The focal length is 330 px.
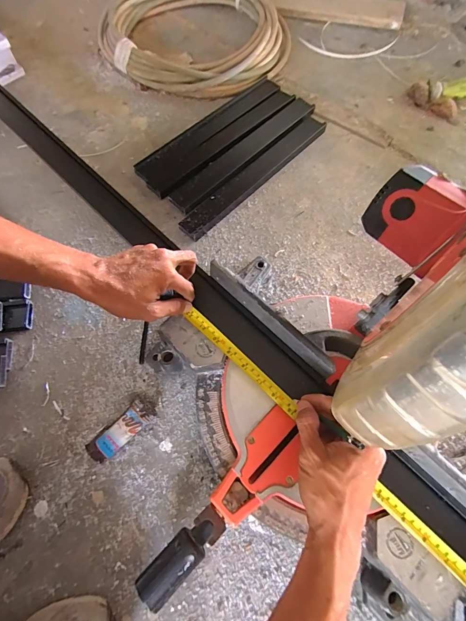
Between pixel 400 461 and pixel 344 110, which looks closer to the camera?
pixel 400 461

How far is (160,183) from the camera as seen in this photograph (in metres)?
0.640

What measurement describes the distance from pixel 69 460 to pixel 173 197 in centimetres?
46.2

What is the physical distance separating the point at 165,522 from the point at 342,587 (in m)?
0.241

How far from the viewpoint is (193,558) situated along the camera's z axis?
0.359 metres

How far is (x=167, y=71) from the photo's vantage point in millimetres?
701

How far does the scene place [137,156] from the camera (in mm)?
650

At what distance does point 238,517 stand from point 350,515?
13.6 centimetres

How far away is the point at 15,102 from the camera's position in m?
0.609

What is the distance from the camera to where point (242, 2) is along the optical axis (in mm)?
787

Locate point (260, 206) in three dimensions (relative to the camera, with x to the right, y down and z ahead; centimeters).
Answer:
(5.2, -19.7, 61.8)

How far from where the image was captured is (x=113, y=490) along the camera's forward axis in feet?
1.424

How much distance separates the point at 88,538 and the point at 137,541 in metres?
0.062

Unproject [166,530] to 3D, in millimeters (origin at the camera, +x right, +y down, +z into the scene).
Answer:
(-85, 281, 419)

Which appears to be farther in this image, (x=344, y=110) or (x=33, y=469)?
(x=344, y=110)

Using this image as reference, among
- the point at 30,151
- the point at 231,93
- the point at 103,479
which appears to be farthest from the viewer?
the point at 231,93

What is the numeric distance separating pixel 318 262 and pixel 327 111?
37.5 centimetres

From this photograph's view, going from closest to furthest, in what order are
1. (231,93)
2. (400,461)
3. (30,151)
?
(400,461) < (30,151) < (231,93)

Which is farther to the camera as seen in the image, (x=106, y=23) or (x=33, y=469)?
(x=106, y=23)

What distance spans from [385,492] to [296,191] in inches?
19.99

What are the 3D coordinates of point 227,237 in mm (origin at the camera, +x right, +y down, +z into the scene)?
(-11, -133, 593)

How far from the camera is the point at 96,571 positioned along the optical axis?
1.309ft

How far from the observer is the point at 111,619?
13.92 inches
